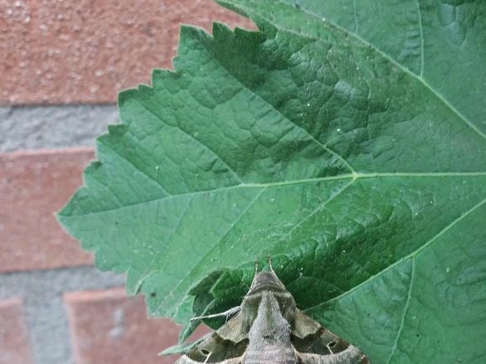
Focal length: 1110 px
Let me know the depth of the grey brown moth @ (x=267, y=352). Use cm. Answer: 22.3 cm.
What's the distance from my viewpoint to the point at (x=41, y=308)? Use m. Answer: 0.290 m.
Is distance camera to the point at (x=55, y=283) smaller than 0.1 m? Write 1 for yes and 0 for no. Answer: 0
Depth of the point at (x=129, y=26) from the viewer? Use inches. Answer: 10.2 in.
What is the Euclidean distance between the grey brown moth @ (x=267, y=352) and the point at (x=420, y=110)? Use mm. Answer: 59 mm.
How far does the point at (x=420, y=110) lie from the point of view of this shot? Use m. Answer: 0.229 m.
